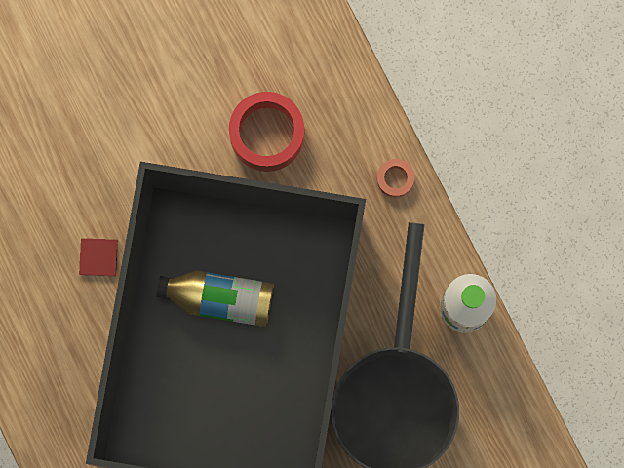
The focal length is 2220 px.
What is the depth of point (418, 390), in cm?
304.0
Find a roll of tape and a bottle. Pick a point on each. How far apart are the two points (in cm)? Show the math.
Roll of tape: at (259, 103), depth ≈ 305.8 cm
Bottle: at (467, 303), depth ≈ 289.6 cm
Gap across the image ≈ 38.5 cm
Depth gap = 305.8 − 289.6 = 16.2 cm
Straight-line distance = √(gap across the image² + depth gap²) = √(38.5² + 16.2²) = 41.8 cm
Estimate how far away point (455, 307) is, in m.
2.930
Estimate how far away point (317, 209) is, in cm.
301.7
